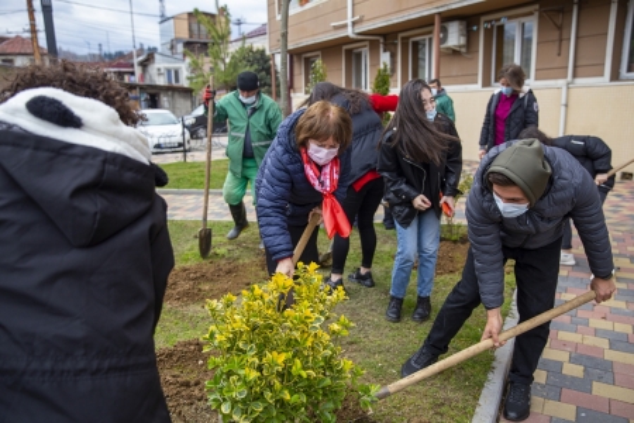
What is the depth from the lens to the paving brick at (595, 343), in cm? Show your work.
Opposite edges: (582, 339), (609, 344)
Physical size parallel to the image plane ≈ 17.5 cm
Size in the image = √((609 − 582)² + (344 − 339)²) = 27 px
Focal length ≈ 520 px
Depth = focal length × physical size ÷ size in the image = 520 × 17.5 ÷ 27 = 337.0 cm
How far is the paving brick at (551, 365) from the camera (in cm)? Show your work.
Opposite edges: (538, 364), (562, 367)
Physical size parallel to the image plane ≈ 14.5 cm
Size in the image = √((562 − 538)² + (367 − 364)²) = 24 px
Depth = focal length × physical size ÷ size in the image = 520 × 14.5 ÷ 24 = 314.2 cm
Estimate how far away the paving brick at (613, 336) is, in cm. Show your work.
Opposite edges: (595, 334), (628, 338)
Physical size parallel to the image plane ≈ 22.3 cm
Size in the image = √((628 − 595)² + (338 − 334)²) = 33 px
Depth = focal length × physical size ÷ size in the image = 520 × 22.3 ÷ 33 = 351.4 cm
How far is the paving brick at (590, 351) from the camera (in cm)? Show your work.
Opposite edges: (576, 348), (603, 353)
Physical size parallel to the image plane ≈ 17.6 cm
Size in the image = √((603 − 576)² + (353 − 348)²) = 27 px
Depth = focal length × physical size ÷ size in the image = 520 × 17.6 ÷ 27 = 339.0 cm
